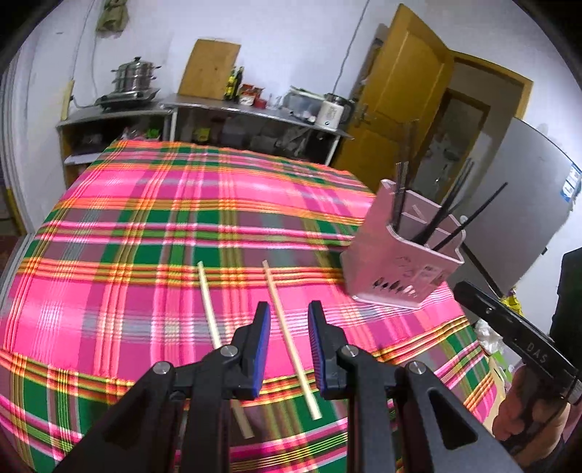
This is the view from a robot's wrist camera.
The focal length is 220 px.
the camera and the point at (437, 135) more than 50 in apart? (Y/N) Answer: Y
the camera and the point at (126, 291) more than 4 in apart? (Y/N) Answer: Y
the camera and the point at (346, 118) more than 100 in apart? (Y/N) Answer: N
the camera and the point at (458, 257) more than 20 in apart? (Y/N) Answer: N
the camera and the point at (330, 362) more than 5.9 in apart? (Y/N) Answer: N
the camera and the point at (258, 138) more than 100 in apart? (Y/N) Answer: N
